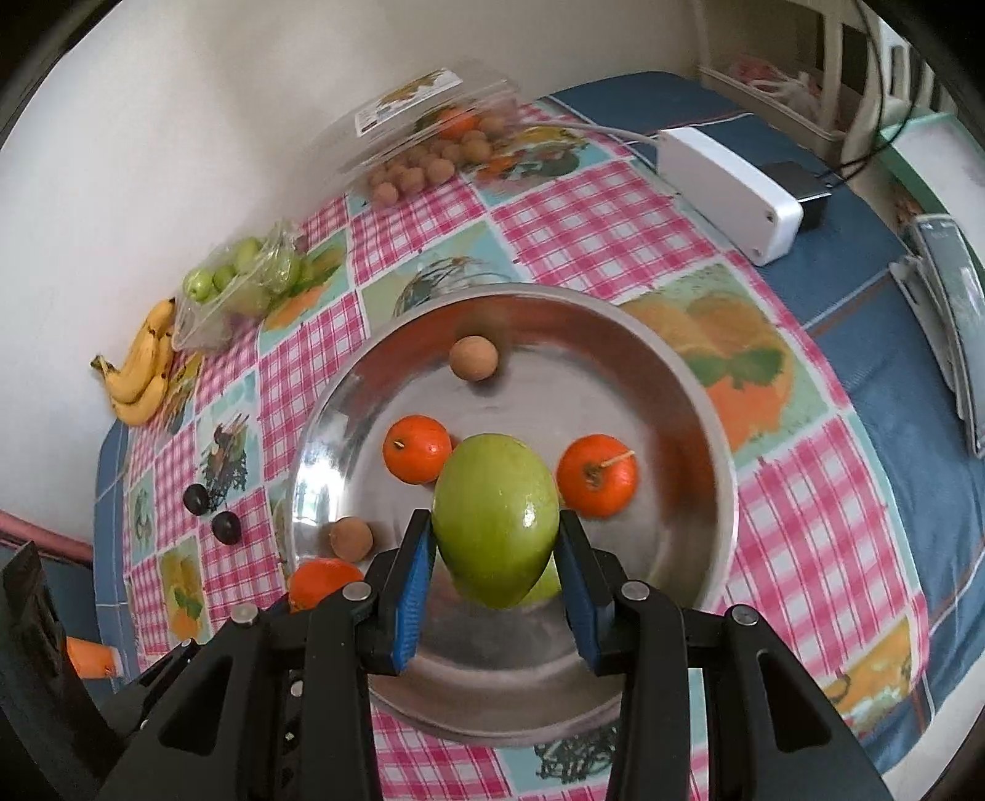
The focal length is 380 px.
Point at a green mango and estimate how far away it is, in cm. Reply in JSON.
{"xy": [494, 516], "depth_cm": 10.1}
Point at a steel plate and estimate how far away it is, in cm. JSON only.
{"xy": [490, 677], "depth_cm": 16.1}
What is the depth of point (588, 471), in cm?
15.4
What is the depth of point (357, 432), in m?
0.228
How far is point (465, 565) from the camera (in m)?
0.106
